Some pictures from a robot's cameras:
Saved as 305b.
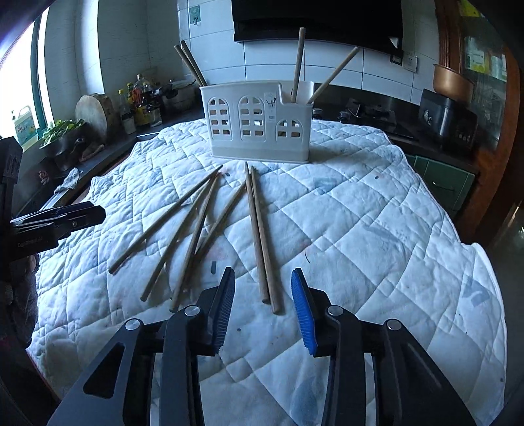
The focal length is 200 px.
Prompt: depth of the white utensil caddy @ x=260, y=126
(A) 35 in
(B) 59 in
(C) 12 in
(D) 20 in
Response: (C)

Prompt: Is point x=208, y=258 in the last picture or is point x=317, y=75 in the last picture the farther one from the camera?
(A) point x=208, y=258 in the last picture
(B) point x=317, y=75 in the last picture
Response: (B)

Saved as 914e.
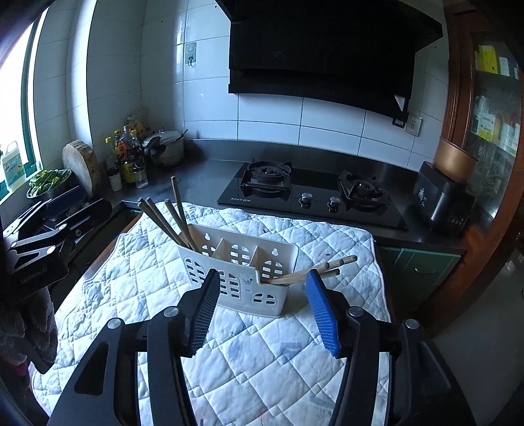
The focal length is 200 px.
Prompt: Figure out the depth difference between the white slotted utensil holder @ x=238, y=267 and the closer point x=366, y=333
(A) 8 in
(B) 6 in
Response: (A)

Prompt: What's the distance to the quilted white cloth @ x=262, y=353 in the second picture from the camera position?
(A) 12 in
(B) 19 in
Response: (A)

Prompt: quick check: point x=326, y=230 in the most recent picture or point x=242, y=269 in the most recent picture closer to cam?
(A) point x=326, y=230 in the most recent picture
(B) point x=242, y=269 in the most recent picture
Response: (B)

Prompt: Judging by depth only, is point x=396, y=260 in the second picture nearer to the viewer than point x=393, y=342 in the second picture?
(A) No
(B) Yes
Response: (A)

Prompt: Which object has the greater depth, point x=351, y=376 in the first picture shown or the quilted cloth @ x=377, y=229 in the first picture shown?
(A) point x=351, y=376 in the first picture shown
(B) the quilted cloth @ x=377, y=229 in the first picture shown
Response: (B)

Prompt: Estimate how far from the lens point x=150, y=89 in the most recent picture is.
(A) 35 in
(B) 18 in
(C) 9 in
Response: (A)

